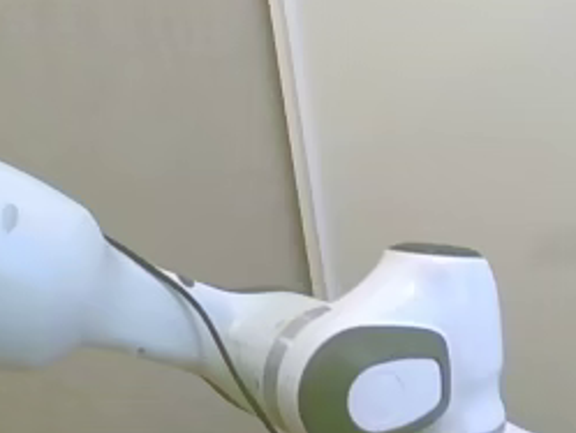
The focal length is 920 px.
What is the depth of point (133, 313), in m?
0.60
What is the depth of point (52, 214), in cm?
45.9
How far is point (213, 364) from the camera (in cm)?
65.0
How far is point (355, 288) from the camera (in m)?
0.61
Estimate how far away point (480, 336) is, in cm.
62.4
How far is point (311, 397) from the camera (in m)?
0.56
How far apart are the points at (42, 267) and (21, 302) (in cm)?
2.0
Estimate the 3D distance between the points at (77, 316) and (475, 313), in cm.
26.3
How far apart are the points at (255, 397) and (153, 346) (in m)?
0.08
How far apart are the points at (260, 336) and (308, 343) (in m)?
0.06
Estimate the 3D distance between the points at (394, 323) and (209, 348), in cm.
14.3
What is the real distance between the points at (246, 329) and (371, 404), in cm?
11.9
